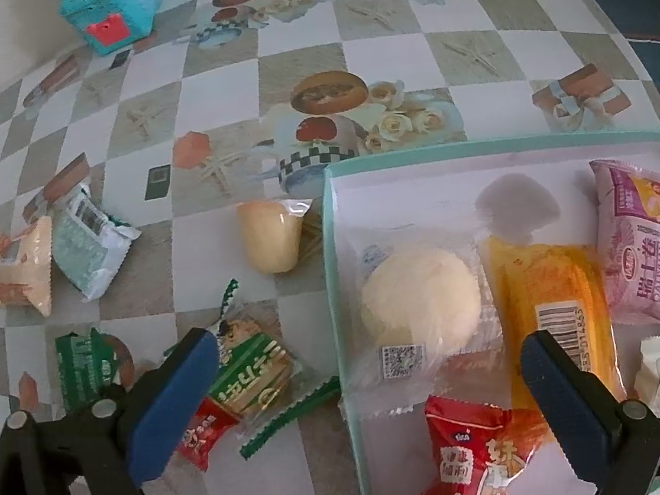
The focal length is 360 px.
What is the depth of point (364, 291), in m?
0.176
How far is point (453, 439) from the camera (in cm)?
13.8
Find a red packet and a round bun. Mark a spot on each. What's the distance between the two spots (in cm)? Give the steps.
Red packet: at (482, 447), depth ≈ 13.7 cm
Round bun: at (423, 294), depth ≈ 15.3 cm
Offset across the image ≈ 7.7 cm
Depth offset = 15.3 - 13.7 = 1.6 cm
Total distance = √(offset across the image² + depth offset²) = √(7.7² + 1.6²) = 7.9 cm
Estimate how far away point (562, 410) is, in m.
0.074
